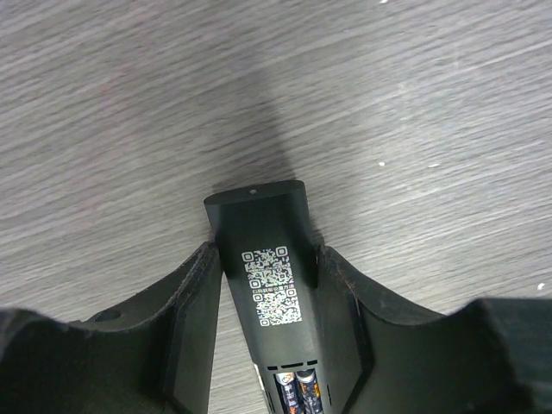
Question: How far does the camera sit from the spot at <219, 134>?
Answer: About 13.0cm

